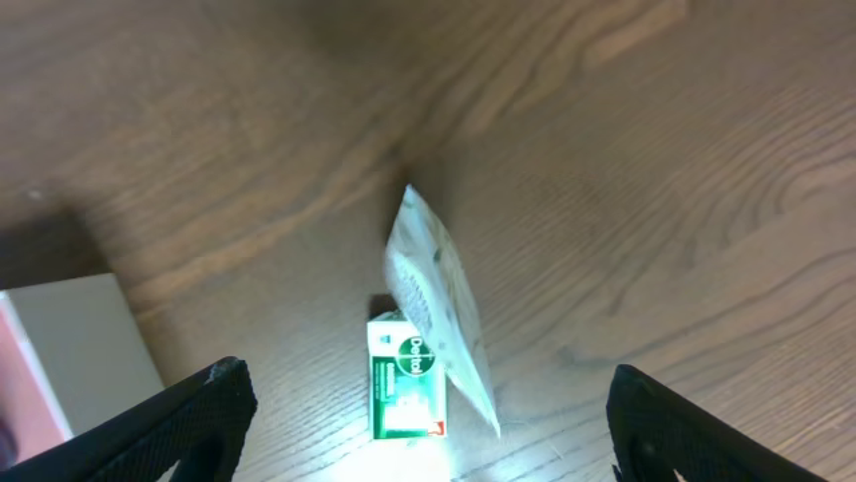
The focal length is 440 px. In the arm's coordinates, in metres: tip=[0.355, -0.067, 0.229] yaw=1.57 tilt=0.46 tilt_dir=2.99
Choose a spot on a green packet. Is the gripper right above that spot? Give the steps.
Green packet: at (405, 368)
Going straight down, the gripper lands at: (403, 291)
Gap right in the picture ≈ 0.001 m
Gap up in the picture ≈ -0.052 m
Picture right, in the arm's axes = (cos(yaw), sin(yaw)) = (cos(1.57), sin(1.57)) = (0.001, 1.000)
Picture up, in the arm's axes = (-sin(yaw), cos(yaw)) = (-1.000, 0.001)
Move = gap right · picture right + gap up · picture up = 0.001 · (0.001, 1.000) + (-0.052) · (-1.000, 0.001) = (0.052, 0.001) m
Goal = tip + move = (0.355, -0.067) + (0.052, 0.001) = (0.407, -0.066) m
Distance to move = √(0.052² + 0.001²) = 0.052 m
Lined up (within 0.02 m)? 0.052 ≥ 0.02, so no
